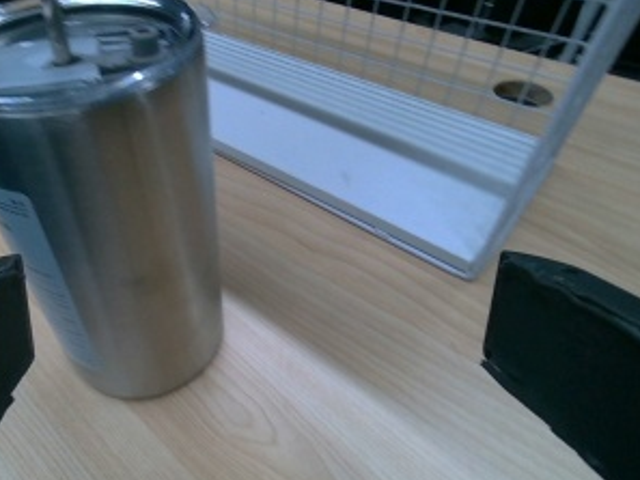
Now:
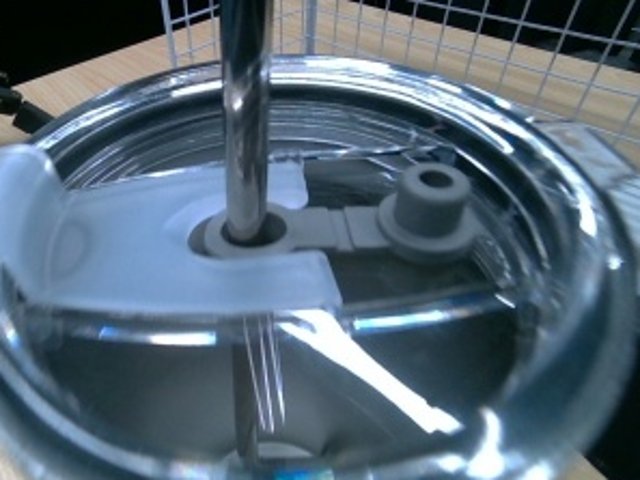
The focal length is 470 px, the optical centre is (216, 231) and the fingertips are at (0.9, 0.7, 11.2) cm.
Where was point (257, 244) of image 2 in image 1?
[69, 64]
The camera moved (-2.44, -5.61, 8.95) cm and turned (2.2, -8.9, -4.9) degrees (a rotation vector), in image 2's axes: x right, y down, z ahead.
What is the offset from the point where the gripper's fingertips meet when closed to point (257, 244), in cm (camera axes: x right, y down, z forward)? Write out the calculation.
Match in image 1: (69, 64)
Lens distortion: small
Corrected for the turn = (69, 64) rotated by (-2.2, 8.9, 4.9) degrees = (160, 81)
Disparity in y = 81 - 244 = -163 px
Pixels from centre = 81 - 231 = -150 px
Depth = (focal length * move down - pixels from centre * move ahead) / disparity = (470 * (-5.61) - (-150) * 8.95) / (-163) = (-2636.7 - (-1342.5)) / (-163) = -1294.2 / (-163) = 7.9 cm
Right of the camera = (x - centre x) * depth / focal length = (257 - 216) * 7.9 / 470 = 0.7 cm
Down from the camera = (y - centre y) * depth / focal length = (244 - 231) * 7.9 / 470 = 0.2 cm
Offset = (right, down, depth) - fingertips = (0.7, 0.2, 7.9) - (0.9, 0.7, 11.2) = (-0.2, -0.5, -3.3) cm
Between the fingers? maybe
